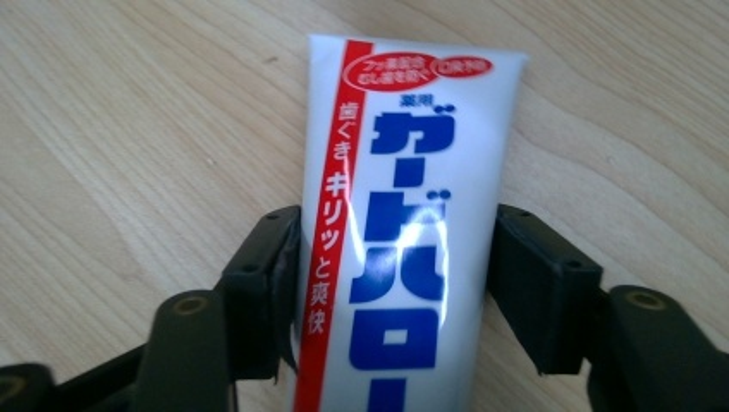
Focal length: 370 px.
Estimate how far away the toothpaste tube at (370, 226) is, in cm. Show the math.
True size ~ 4.2 cm
Edges: (303, 223), (491, 234)
Apparent size = sqrt((491 - 303)**2 + (234 - 223)**2) = 188 px
Distance = focal length * true size / apparent size = 370 * 4.2 / 188 = 8.3 cm
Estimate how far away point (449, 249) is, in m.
0.080
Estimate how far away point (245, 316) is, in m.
0.067
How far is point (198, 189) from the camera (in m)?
0.112
